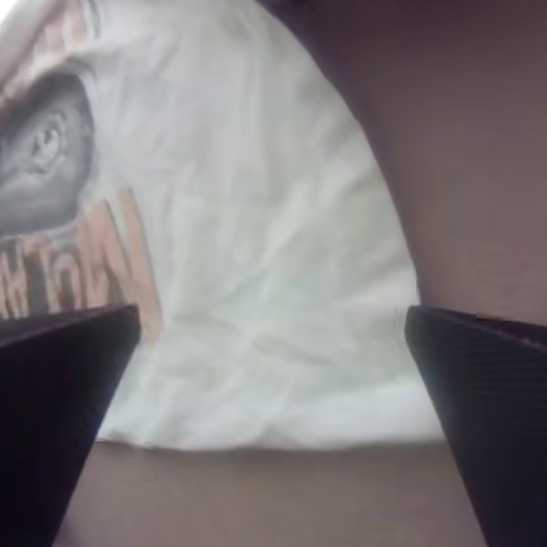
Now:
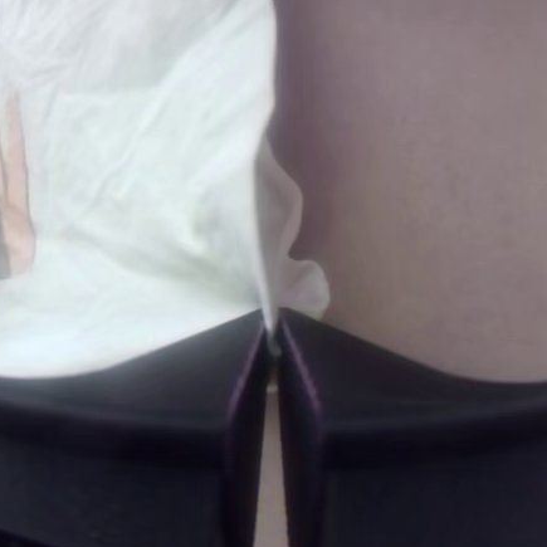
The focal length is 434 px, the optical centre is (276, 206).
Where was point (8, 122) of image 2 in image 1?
[124, 212]
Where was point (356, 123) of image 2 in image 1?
[436, 247]
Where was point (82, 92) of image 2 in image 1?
[202, 198]
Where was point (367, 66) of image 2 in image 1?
[445, 202]
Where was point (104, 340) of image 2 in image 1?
[238, 400]
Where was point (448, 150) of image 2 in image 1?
[501, 267]
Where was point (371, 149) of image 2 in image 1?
[447, 265]
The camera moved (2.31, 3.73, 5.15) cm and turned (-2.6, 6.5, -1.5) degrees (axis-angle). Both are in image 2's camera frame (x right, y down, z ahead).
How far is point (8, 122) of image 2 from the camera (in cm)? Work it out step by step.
Same point in image 1: (124, 212)
Lens distortion: too large to triangulate
Depth by eye: about 21.2 cm
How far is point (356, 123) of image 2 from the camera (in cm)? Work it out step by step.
Same point in image 1: (436, 247)
Lens distortion: too large to triangulate
Depth by eye: about 13.5 cm
